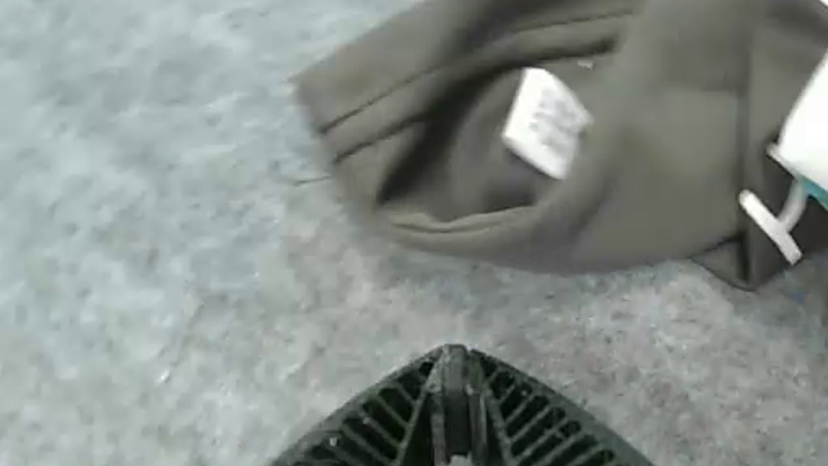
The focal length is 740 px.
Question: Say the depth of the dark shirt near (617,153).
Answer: 13cm

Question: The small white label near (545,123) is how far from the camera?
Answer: 12cm

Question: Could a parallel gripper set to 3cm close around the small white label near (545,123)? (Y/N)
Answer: Y

